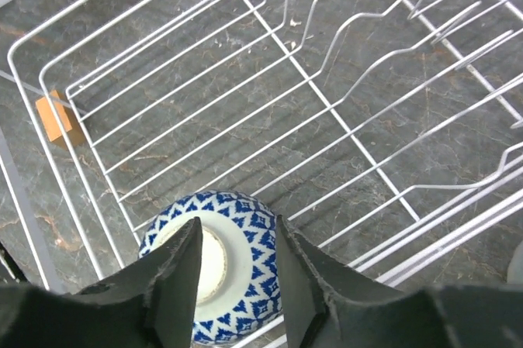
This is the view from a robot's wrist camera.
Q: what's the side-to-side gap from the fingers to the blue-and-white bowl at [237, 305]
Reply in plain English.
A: For the fingers to line up with the blue-and-white bowl, the hand should shift 0.001 m to the left.
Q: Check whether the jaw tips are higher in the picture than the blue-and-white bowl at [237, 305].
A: Yes.
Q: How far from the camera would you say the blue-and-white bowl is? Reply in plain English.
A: The distance from the camera to the blue-and-white bowl is 0.205 m.
